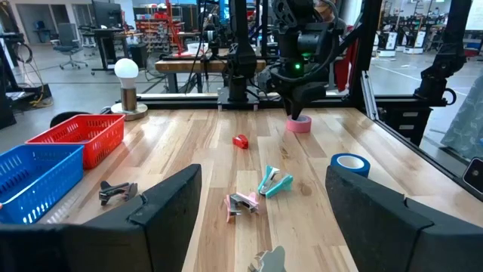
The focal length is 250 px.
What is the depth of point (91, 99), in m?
3.391
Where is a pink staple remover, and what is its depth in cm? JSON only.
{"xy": [237, 199], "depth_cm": 34.8}
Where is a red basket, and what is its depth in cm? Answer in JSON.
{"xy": [96, 137], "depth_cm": 44.6}
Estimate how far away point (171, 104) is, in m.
0.756
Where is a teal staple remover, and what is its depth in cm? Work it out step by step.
Pixel: (270, 187)
Edge pixels: (262, 179), (290, 190)
Apparent span = √((290 - 262)² + (190 - 179)²) = 30 px
Real span ≈ 4.7 cm
Distance = focal length × real span / apparent span = 250 × 4.7 / 30 = 39.2 cm
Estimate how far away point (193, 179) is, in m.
0.092
